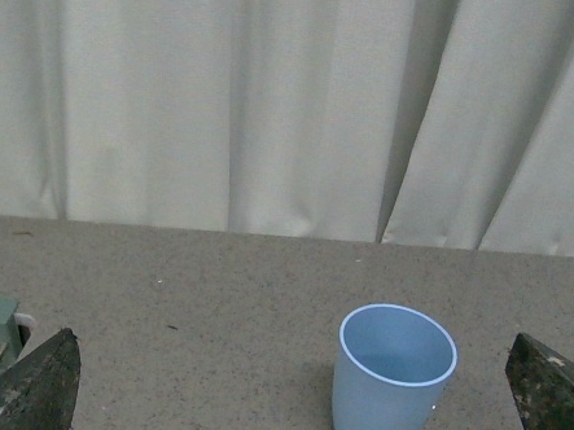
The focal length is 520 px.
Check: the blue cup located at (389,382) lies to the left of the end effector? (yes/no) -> no
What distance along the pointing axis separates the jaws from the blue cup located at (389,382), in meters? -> 0.160 m
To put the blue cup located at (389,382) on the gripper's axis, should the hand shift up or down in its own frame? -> down
